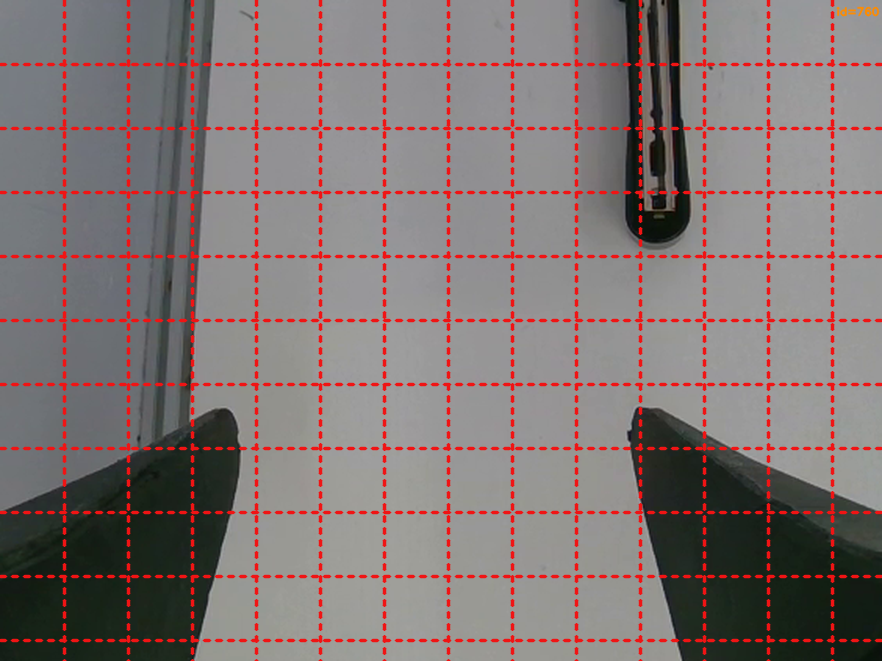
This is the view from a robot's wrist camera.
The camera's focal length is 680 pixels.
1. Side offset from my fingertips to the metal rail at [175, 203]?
Left by 6.4 inches
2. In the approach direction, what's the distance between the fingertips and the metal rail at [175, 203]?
10.0 inches
